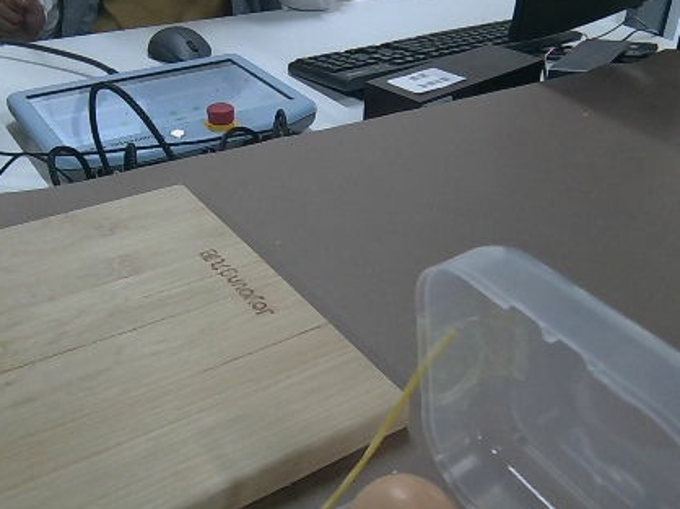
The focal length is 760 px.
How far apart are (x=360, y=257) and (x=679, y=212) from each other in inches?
9.27

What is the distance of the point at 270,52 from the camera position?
1.13 metres

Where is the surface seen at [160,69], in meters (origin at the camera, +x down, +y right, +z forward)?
(-0.236, -0.229, 0.957)

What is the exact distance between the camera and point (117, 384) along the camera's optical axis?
338 mm

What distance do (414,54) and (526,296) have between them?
2.986ft

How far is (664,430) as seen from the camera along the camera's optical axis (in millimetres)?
159

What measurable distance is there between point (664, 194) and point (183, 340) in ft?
1.23

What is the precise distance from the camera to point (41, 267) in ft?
1.36

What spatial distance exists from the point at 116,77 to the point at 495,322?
815mm

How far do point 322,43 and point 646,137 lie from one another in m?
0.64

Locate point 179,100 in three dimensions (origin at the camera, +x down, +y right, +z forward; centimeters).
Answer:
(-18.2, -18.9, 88.9)

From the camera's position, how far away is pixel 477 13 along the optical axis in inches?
53.41

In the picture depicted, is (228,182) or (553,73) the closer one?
(228,182)

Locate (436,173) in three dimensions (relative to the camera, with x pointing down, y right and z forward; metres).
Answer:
(-0.061, 0.072, 0.569)

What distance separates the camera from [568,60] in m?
0.96

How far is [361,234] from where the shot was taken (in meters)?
0.49

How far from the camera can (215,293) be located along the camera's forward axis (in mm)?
400

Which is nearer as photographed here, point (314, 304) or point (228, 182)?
point (314, 304)

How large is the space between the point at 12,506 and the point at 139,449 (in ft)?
0.17

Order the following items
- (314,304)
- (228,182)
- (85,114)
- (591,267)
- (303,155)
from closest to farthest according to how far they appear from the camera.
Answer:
(314,304) → (591,267) → (228,182) → (303,155) → (85,114)

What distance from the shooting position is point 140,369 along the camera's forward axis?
34.7cm

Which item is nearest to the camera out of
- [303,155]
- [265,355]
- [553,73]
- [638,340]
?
[638,340]

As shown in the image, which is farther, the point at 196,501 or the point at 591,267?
the point at 591,267
